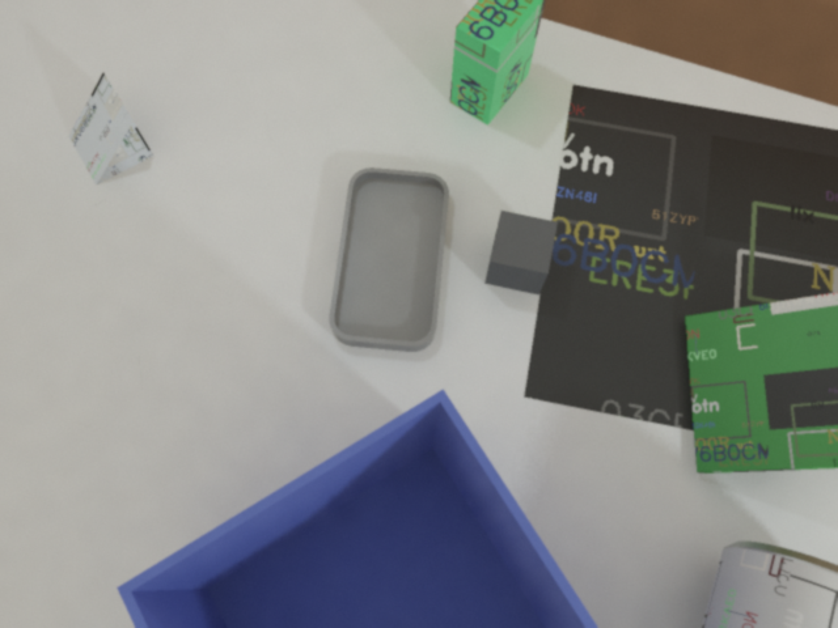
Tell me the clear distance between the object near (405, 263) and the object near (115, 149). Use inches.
5 inches
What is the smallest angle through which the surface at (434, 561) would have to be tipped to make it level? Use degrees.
0°
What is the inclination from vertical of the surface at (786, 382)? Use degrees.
54°
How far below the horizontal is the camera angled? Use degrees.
70°
